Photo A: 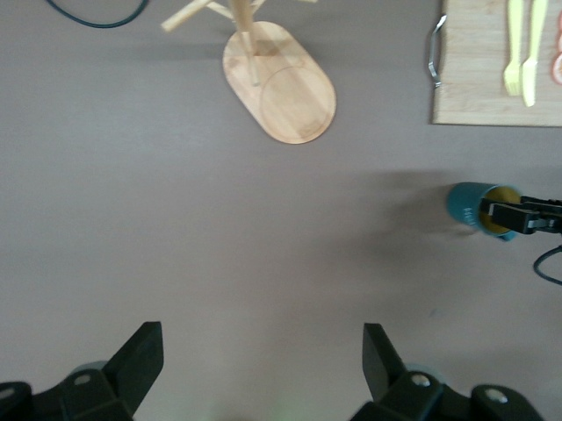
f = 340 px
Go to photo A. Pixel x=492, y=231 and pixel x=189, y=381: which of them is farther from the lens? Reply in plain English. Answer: That would be pixel x=189, y=381.
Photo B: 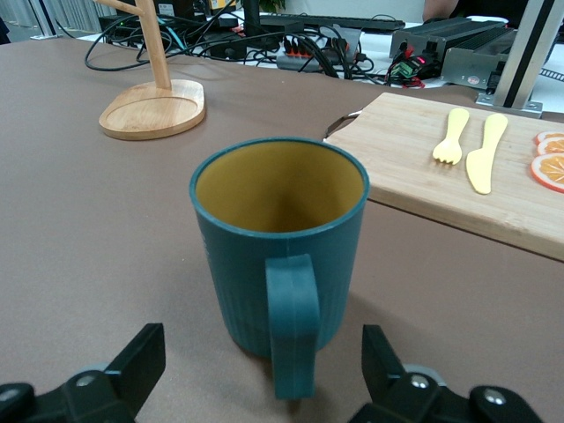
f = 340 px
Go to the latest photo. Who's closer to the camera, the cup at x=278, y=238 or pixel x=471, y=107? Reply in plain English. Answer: Going with the cup at x=278, y=238.
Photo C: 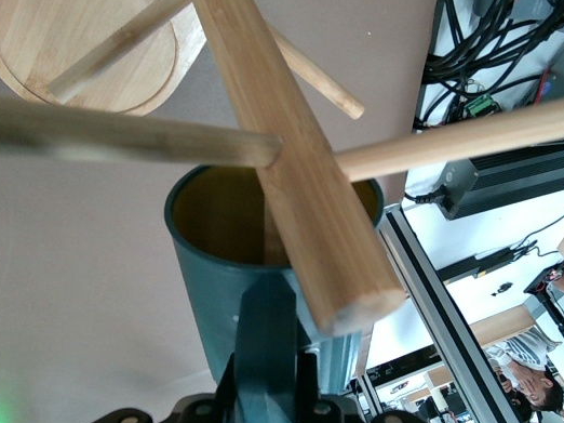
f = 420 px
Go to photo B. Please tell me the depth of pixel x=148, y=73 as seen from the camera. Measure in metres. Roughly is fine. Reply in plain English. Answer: That's 0.66 metres.
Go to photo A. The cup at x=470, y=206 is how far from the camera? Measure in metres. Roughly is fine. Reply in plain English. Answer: The depth is 0.55 metres.
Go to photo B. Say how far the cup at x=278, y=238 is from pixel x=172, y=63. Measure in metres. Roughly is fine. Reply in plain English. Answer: Around 0.72 metres, point to point.
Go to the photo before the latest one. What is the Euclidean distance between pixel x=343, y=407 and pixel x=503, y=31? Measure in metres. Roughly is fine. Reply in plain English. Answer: It comes to 0.79 metres.
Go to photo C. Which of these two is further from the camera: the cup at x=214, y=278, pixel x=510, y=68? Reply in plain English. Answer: Pixel x=510, y=68 is further away.
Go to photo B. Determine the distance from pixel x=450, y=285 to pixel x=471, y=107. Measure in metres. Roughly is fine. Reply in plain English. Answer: 0.31 metres or so.
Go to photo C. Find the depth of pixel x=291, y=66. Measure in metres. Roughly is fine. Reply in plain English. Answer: Close to 0.21 metres.
